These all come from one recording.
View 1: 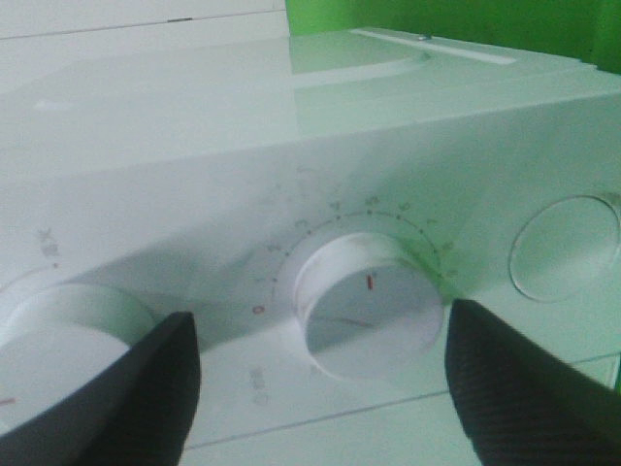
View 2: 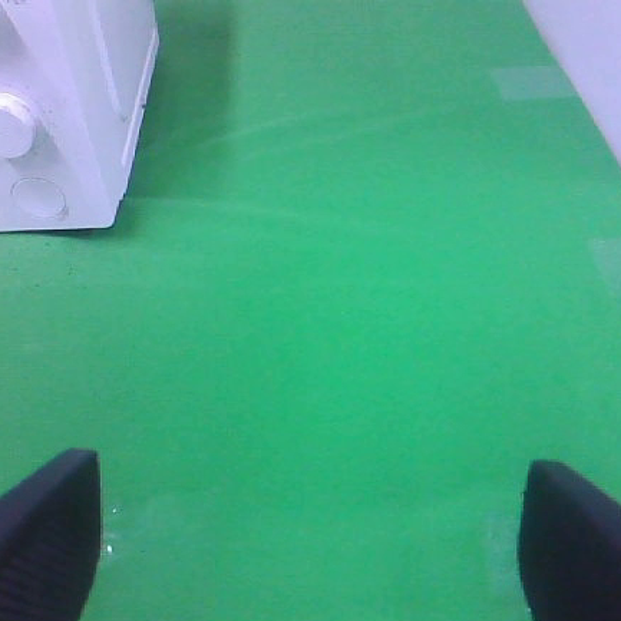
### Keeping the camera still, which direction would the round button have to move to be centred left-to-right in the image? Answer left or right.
right

